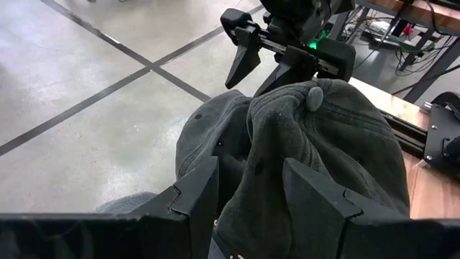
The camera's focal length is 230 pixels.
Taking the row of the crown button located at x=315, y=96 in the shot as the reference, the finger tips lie below it.
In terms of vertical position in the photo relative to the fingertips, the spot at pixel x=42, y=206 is further down.
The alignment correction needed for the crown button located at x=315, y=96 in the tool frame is 0.047 m right and 0.023 m up.
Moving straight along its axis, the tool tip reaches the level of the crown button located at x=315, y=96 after 0.062 m.
